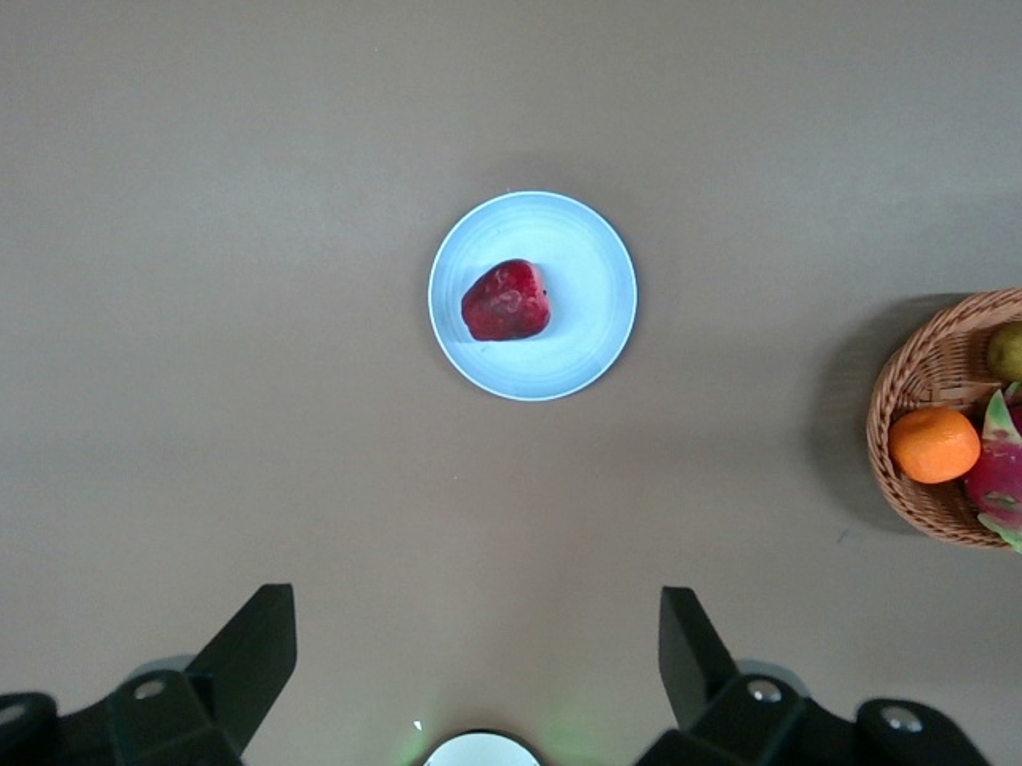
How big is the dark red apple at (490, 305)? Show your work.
True span ≈ 8.0 cm
Endpoints: (461, 314), (544, 291)
Span in the image = √((544 − 461)² + (314 − 291)²) = 86 px
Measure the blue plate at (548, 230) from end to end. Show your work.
True span ≈ 20.0 cm
Endpoints: (428, 296), (636, 296)
Span in the image = 636 − 428 = 208 px
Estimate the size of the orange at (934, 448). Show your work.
True span ≈ 6.7 cm
Endpoints: (934, 407), (934, 482)
Span in the image = 482 − 407 = 75 px
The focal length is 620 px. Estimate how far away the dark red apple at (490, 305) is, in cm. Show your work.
Depth = focal length × true span / span in the image = 620 × 8.0 / 86 = 57.7 cm
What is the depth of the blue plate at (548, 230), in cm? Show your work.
Depth = focal length × true span / span in the image = 620 × 20.0 / 208 = 59.6 cm
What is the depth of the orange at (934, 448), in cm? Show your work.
Depth = focal length × true span / span in the image = 620 × 6.7 / 75 = 55.4 cm
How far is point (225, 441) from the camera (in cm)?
65.7
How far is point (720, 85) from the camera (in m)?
0.571
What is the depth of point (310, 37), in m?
0.578
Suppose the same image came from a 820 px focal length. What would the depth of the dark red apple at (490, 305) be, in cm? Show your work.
Depth = focal length × true span / span in the image = 820 × 8.0 / 86 = 76.3 cm
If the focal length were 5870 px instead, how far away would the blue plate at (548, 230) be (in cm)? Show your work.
Depth = focal length × true span / span in the image = 5870 × 20.0 / 208 = 564.4 cm
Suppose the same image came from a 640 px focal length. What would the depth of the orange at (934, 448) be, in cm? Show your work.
Depth = focal length × true span / span in the image = 640 × 6.7 / 75 = 57.2 cm
